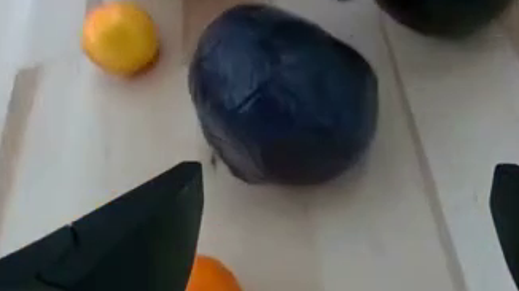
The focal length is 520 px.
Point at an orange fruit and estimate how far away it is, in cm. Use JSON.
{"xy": [120, 31], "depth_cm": 21.5}
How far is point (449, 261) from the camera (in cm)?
15.8
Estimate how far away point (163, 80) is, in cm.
22.6
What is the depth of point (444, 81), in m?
0.194
